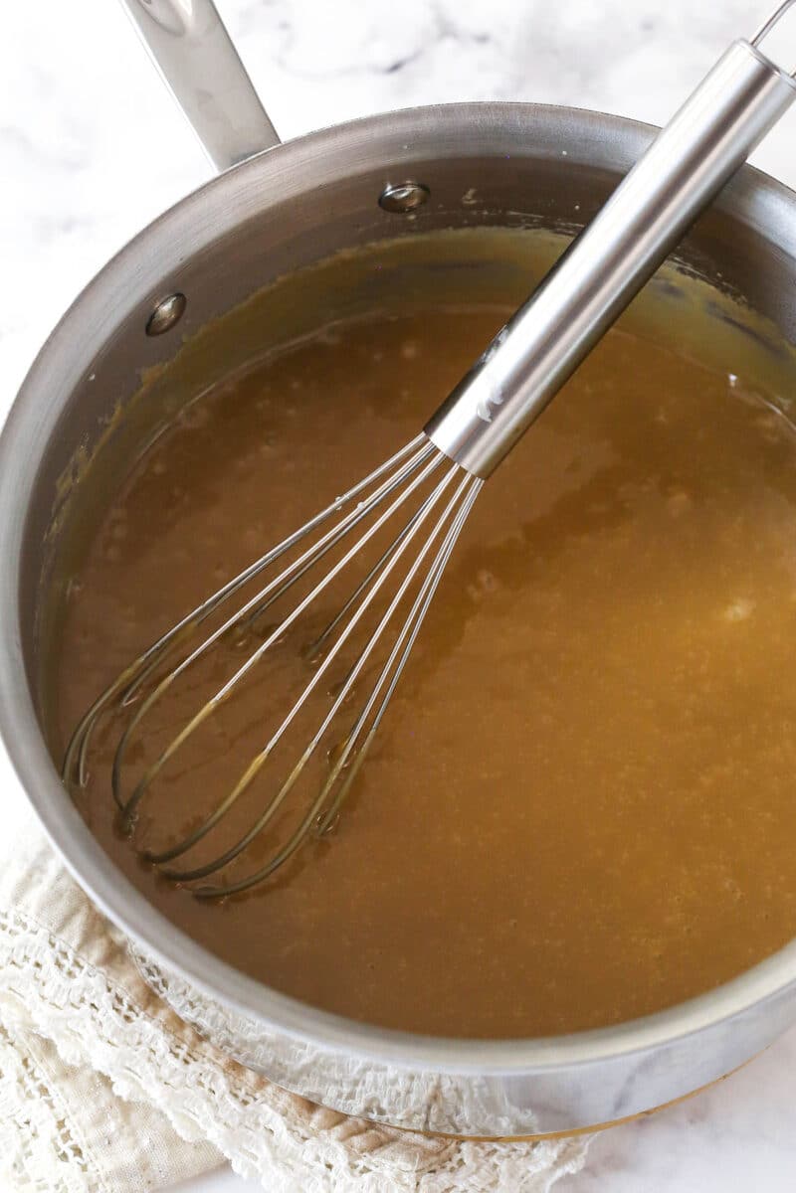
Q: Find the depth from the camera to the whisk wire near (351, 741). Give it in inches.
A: Depth: 19.8 in.
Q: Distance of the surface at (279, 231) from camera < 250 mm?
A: no
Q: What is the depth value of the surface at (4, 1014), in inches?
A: Roughly 19.7 in.
